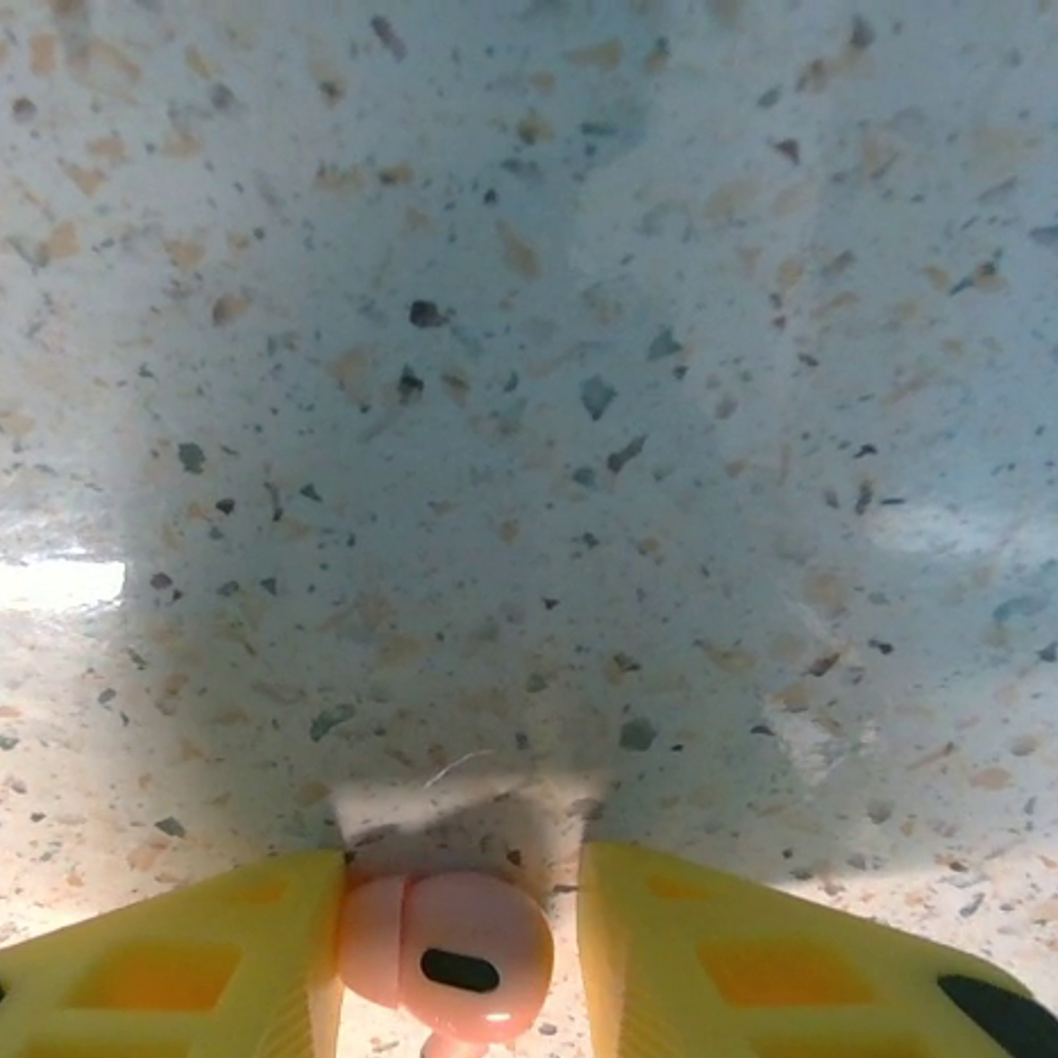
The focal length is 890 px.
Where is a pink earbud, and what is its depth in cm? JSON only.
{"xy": [452, 947], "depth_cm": 8.3}
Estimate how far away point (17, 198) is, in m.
0.058
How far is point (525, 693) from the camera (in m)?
0.080
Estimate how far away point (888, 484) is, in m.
0.071
